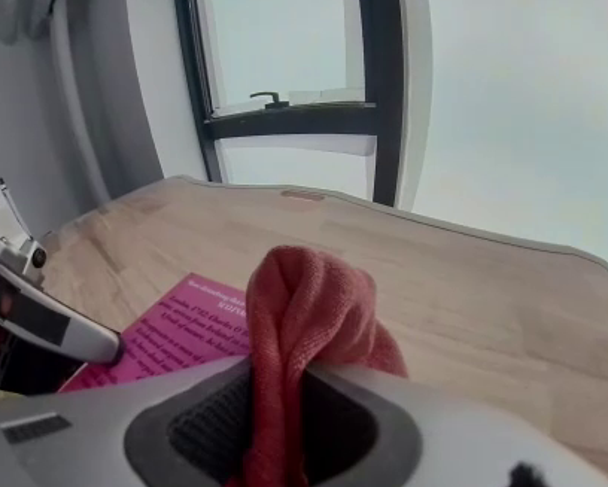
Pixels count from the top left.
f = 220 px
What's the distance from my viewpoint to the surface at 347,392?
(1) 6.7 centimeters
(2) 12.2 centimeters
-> 1
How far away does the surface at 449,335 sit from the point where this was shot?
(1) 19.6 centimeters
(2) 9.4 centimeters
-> 1
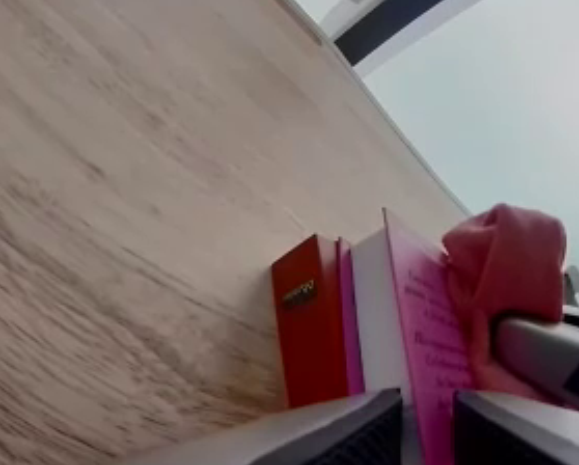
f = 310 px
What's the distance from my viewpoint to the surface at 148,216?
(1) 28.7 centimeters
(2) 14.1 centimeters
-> 2
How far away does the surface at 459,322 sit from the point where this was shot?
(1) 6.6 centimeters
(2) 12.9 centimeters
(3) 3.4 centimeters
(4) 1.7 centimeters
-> 2
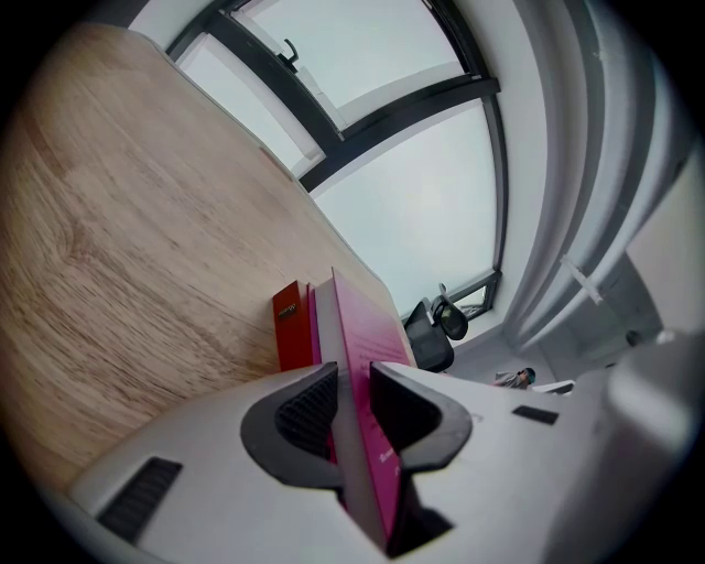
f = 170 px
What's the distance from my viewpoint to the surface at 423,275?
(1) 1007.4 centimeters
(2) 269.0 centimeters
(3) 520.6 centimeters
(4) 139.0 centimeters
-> 4
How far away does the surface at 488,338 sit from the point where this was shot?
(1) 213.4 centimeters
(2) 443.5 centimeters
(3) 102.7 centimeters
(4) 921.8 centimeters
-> 1
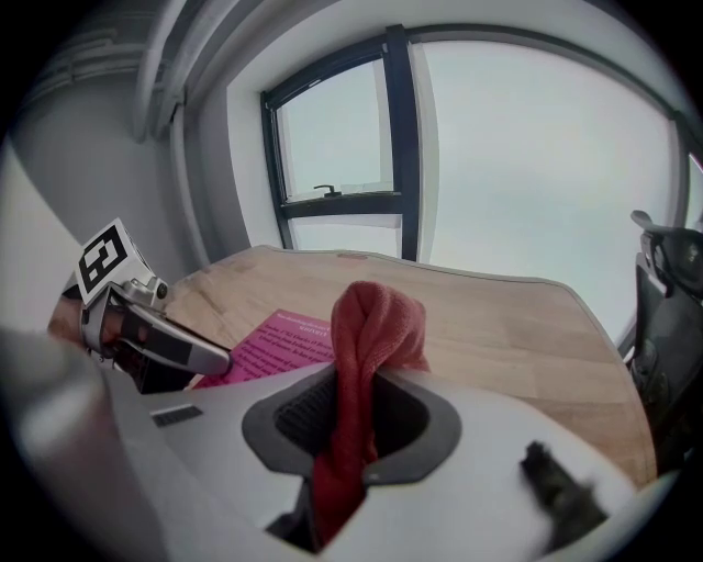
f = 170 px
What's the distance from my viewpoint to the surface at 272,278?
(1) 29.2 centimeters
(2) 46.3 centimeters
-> 2
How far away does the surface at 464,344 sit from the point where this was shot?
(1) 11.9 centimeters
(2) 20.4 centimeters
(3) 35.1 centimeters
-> 2
